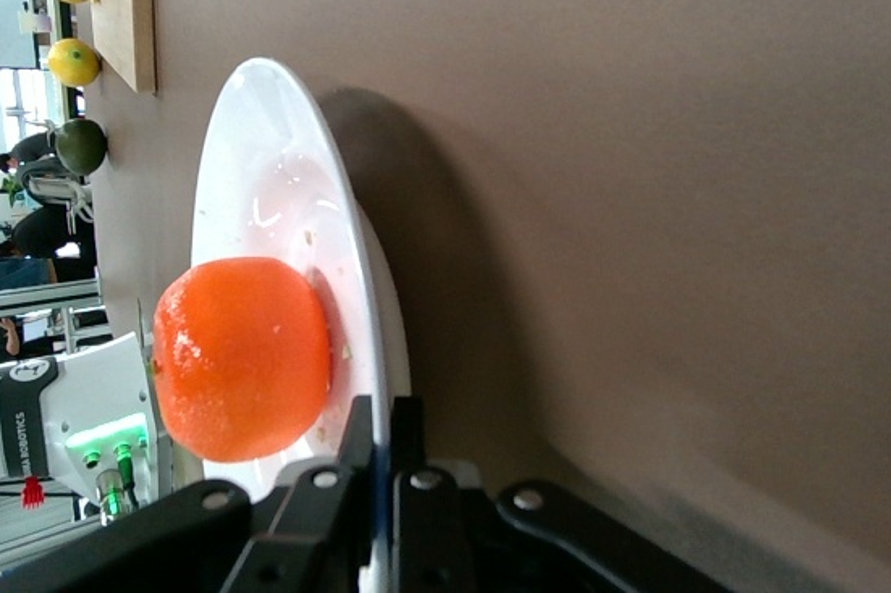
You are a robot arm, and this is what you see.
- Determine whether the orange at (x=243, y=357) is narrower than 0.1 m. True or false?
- true
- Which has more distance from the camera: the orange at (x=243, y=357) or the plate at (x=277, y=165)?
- the plate
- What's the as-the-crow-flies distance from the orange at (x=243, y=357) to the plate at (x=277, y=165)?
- approximately 80 mm
